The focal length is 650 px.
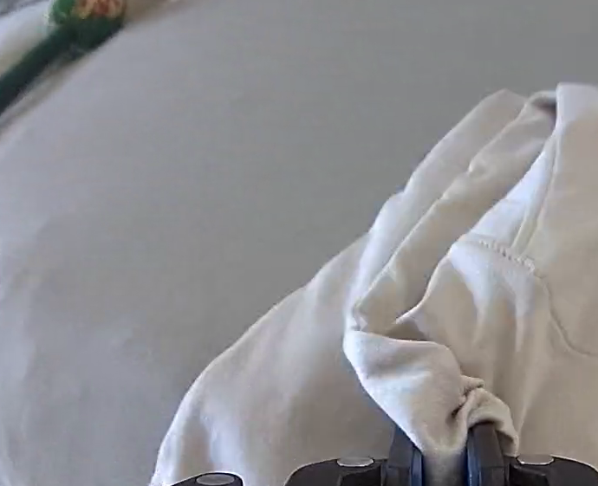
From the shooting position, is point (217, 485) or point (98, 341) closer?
point (217, 485)

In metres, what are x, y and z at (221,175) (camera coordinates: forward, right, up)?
(0.334, -0.041, 0.035)

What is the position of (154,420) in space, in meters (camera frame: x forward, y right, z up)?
(0.222, -0.054, -0.062)

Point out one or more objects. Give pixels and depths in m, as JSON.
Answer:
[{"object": "grey sofa", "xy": [265, 106], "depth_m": 0.380}]

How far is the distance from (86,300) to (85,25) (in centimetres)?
37.7

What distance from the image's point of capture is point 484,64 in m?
0.358

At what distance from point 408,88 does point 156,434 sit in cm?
23.5

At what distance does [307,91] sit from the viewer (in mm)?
381

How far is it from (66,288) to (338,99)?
182 millimetres

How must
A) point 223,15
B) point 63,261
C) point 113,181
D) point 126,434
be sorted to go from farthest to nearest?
point 223,15 → point 113,181 → point 63,261 → point 126,434

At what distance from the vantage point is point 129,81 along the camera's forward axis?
18.34 inches

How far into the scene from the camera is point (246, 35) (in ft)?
1.545

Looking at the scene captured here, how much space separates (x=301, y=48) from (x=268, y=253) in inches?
8.19

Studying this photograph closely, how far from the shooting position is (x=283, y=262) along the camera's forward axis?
0.267m

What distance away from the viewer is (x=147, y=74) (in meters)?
0.466

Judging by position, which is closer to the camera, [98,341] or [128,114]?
[98,341]

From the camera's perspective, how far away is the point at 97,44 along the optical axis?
566mm

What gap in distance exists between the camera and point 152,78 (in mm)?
458
